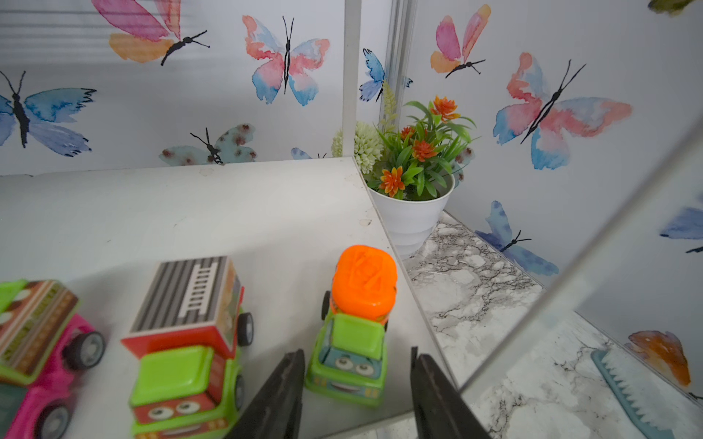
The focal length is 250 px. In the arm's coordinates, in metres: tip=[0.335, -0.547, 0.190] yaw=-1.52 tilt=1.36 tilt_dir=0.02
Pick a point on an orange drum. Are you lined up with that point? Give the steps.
Orange drum: pixel (365, 282)
Going straight down, the gripper lands at: (355, 362)
Error right in the picture ≈ 0.001 m
Error up in the picture ≈ 0.016 m
Picture right, in the arm's axes = (cos(yaw), sin(yaw)) = (cos(-1.52), sin(-1.52)) = (0.051, -0.999)
Picture up, in the arm's axes = (-sin(yaw), cos(yaw)) = (0.999, 0.051)
Move = error right × picture right + error up × picture up = 0.001 × (0.051, -0.999) + 0.016 × (0.999, 0.051) = (0.016, 0.000) m
Goal = tip + move = (0.335, -0.547) + (0.016, 0.000) = (0.351, -0.547) m
Length of the move = √(0.016² + 0.000²) = 0.016 m
Lined up (within 0.02 m)? 0.016 < 0.02, so yes
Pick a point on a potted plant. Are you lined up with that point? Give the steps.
Potted plant: pixel (413, 205)
Going straight down, the gripper lands at: (355, 362)
Error right in the picture ≈ 0.068 m
Error up in the picture ≈ 0.172 m
Picture right, in the arm's axes = (cos(yaw), sin(yaw)) = (cos(-1.52), sin(-1.52)) = (0.051, -0.999)
Picture up, in the arm's axes = (-sin(yaw), cos(yaw)) = (0.999, 0.051)
Move = error right × picture right + error up × picture up = 0.068 × (0.051, -0.999) + 0.172 × (0.999, 0.051) = (0.175, -0.059) m
Goal = tip + move = (0.335, -0.547) + (0.175, -0.059) = (0.510, -0.606) m
Length of the move = √(0.175² + (-0.059)²) = 0.185 m
Lined up (within 0.02 m)? 0.185 ≥ 0.02, so no
